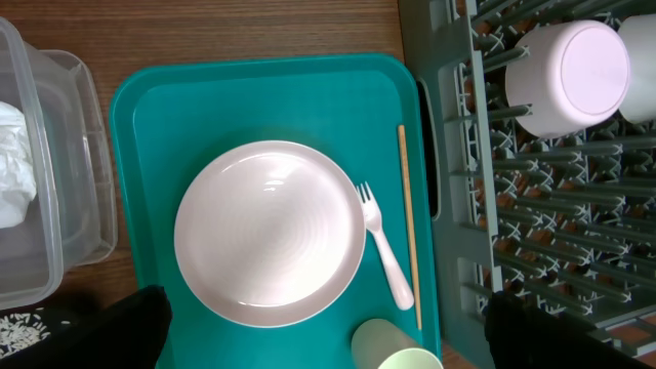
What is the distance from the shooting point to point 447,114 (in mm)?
322

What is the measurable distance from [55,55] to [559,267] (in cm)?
59.5

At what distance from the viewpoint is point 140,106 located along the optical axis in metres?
0.311

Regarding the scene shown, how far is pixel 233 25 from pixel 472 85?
235mm

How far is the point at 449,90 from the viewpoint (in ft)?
1.031

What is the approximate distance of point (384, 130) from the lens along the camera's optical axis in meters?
0.367

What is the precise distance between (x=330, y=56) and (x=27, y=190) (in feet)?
0.937

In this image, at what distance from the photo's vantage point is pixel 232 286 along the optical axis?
0.336 metres

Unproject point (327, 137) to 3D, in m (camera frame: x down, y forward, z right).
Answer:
(-0.050, 0.354, -0.002)

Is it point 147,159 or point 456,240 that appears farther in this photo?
point 456,240

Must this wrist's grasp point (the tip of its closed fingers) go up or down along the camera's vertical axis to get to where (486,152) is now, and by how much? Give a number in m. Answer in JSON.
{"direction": "up", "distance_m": 0.062}

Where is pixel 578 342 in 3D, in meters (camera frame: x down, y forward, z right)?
(0.031, 0.064, 0.049)

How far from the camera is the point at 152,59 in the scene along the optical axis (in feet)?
1.026

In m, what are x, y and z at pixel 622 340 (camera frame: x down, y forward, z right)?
(0.169, 0.360, 0.320)

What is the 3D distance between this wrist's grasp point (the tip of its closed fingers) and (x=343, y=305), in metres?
0.294

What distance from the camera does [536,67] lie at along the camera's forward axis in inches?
12.56

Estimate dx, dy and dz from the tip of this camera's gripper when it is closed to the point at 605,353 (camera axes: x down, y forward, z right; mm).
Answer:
(-3, -35, 52)

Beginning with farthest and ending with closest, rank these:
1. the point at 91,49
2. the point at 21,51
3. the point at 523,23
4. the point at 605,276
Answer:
the point at 605,276 → the point at 523,23 → the point at 91,49 → the point at 21,51

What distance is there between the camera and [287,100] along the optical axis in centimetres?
34.2

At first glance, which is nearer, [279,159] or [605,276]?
[279,159]

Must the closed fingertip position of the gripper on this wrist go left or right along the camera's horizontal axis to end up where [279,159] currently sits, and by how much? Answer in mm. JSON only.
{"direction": "left", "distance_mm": 49}

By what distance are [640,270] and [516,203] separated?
20.7cm

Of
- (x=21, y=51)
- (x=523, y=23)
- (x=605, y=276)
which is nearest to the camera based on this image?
(x=21, y=51)

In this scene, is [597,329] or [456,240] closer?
[456,240]

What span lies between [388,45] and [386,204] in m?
0.176

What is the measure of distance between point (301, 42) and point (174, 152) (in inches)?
6.66

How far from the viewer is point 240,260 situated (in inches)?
13.30
